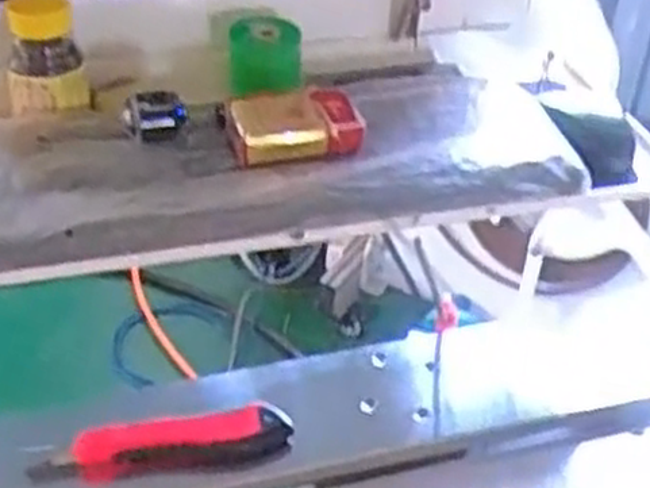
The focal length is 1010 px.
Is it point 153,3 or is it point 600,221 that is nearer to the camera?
point 153,3

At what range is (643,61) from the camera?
9.081 ft

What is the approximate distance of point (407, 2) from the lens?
35.70 inches

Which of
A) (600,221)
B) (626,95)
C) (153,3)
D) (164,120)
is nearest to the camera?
(164,120)

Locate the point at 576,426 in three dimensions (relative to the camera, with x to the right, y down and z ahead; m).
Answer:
(0.211, 0.153, 0.847)

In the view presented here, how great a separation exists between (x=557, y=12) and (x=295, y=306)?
0.956 metres

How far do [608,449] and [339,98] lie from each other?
34.4 cm

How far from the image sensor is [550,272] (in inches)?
81.26

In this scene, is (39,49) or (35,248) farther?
(39,49)

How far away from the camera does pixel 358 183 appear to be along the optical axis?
28.08 inches

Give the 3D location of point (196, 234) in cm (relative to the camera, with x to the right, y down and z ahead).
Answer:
(-8.7, -0.6, 68.9)

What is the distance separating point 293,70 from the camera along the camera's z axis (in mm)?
839

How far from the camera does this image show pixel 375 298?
226.9 centimetres

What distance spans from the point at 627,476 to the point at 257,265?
159.8 cm

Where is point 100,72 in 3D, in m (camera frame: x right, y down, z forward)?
(-0.180, -0.137, 0.812)

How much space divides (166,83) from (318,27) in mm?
144

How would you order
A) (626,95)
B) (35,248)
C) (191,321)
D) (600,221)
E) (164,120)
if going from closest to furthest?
(35,248)
(164,120)
(600,221)
(191,321)
(626,95)

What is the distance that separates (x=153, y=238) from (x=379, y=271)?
1.600 meters

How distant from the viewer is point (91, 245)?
66.2 centimetres

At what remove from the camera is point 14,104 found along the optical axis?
0.795 m

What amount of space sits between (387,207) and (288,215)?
72mm

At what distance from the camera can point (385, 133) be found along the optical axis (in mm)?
770

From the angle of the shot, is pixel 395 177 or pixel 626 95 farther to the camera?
pixel 626 95
